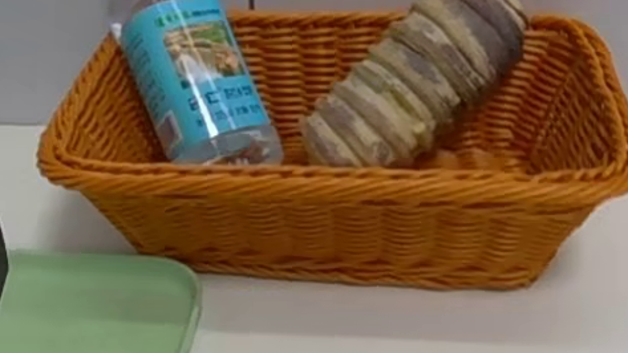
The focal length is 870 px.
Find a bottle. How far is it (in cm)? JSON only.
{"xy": [170, 27], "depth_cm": 47.6}
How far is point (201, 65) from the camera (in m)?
0.474
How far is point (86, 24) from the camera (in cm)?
57.5
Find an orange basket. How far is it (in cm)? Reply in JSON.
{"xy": [364, 226], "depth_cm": 42.2}
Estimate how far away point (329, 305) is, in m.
0.464
